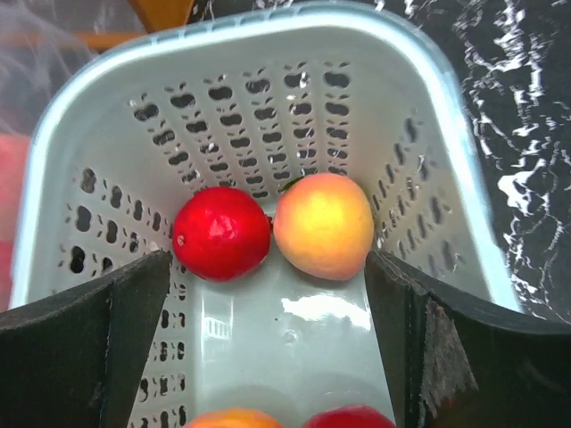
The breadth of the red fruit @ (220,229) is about 6.9 centimeters.
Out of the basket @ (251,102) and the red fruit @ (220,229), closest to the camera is the basket.
